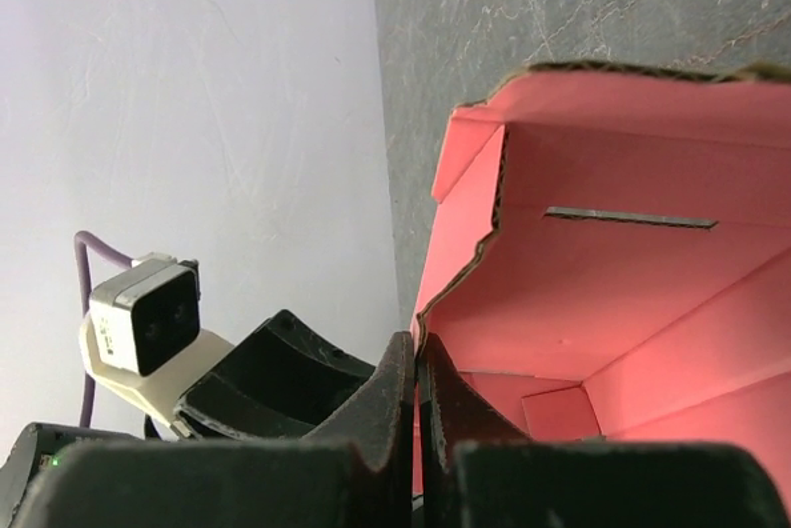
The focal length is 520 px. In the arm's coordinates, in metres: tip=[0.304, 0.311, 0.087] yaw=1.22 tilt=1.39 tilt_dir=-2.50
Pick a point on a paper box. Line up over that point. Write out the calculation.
Paper box: pixel (637, 275)
Going straight down, the gripper lands at: (614, 325)
Offset right in the image ~ 0.016 m
Offset up in the image ~ 0.022 m
Image right, in the arm's axes = (cos(yaw), sin(yaw)) = (cos(1.22), sin(1.22)) = (0.344, 0.939)
Image up, in the arm's axes = (-sin(yaw), cos(yaw)) = (-0.939, 0.344)
Move = offset right * image right + offset up * image up = 0.016 * (0.344, 0.939) + 0.022 * (-0.939, 0.344) = (-0.015, 0.023) m
Target = tip + move = (0.304, 0.311) + (-0.015, 0.023) = (0.289, 0.334) m
Distance to move = sqrt((-0.015)**2 + 0.023**2) = 0.027 m
Lined up already (within 0.02 m)? 0.027 >= 0.02, so no
